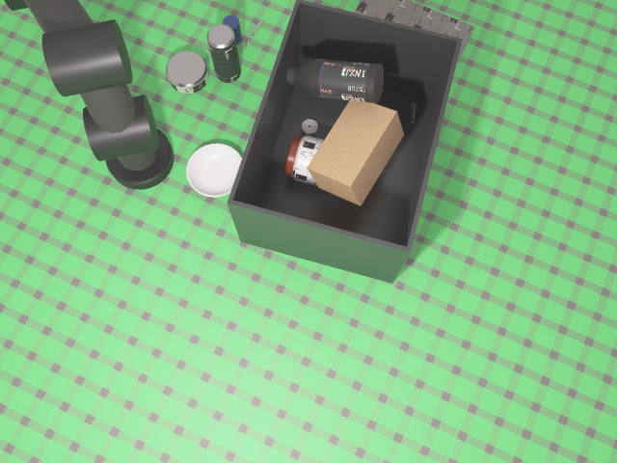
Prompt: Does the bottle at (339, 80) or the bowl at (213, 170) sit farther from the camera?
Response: The bowl

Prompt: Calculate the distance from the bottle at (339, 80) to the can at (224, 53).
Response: ~0.27 m

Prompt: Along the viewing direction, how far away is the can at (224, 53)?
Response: ~1.21 m

